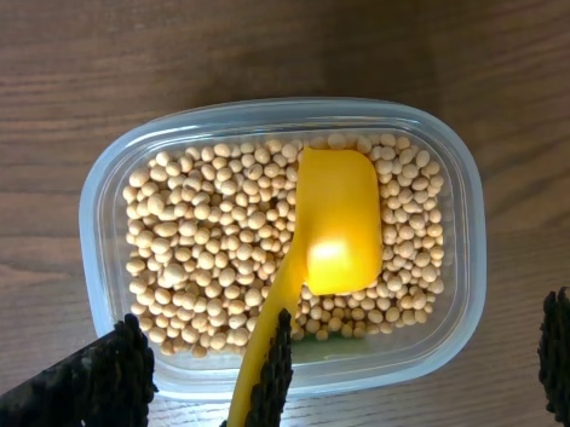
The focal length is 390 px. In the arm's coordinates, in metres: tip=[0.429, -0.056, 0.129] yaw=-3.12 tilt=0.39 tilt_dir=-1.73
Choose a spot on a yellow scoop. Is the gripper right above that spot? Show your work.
Yellow scoop: at (333, 257)
Going straight down, the gripper lands at: (323, 287)
Gap right in the picture ≈ 0.004 m
Gap up in the picture ≈ 0.014 m
Picture right, in the arm's axes = (cos(yaw), sin(yaw)) = (cos(-3.12), sin(-3.12)) = (-1.000, -0.022)
Picture up, in the arm's axes = (-sin(yaw), cos(yaw)) = (0.022, -1.000)
Move = gap right × picture right + gap up × picture up = 0.004 × (-1.000, -0.022) + 0.014 × (0.022, -1.000) = (-0.004, -0.014) m
Target = tip + move = (0.429, -0.056) + (-0.004, -0.014) = (0.425, -0.070) m
Distance to move = √((-0.004)² + (-0.014)²) = 0.015 m
Lined up (within 0.02 m)? 0.015 < 0.02, so yes
